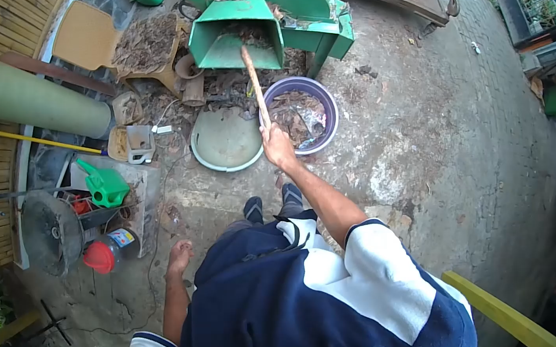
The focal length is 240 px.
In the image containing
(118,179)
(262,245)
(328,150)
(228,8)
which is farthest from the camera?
(328,150)

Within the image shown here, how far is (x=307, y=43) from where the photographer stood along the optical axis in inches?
36.45

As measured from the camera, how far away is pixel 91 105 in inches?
43.57

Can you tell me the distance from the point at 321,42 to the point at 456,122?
1.55 metres

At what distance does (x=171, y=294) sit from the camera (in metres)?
0.50

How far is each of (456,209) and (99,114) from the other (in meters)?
2.72

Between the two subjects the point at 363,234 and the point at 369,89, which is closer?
the point at 363,234

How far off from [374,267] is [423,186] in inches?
62.02

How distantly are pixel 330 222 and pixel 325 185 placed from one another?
0.263ft

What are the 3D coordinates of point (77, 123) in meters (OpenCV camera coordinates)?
(-1.164, -0.302, 1.027)

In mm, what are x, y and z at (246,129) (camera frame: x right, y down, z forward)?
(-191, -270, 1467)

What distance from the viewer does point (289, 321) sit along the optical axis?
0.23 m

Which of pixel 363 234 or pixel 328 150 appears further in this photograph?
pixel 328 150

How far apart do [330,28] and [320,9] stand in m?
0.10

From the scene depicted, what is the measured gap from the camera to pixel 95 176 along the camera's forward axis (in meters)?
1.01

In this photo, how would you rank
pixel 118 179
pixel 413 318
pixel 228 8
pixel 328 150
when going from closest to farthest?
pixel 413 318, pixel 228 8, pixel 118 179, pixel 328 150

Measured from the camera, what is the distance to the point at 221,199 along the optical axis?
1488 mm

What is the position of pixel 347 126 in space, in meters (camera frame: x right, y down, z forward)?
(0.455, -0.302, 1.504)

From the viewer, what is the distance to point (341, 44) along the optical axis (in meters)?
0.87

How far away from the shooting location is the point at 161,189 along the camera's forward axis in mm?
1461

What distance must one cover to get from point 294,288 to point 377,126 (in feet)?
4.78

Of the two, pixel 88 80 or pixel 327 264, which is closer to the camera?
pixel 327 264

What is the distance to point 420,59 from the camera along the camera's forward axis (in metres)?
1.56
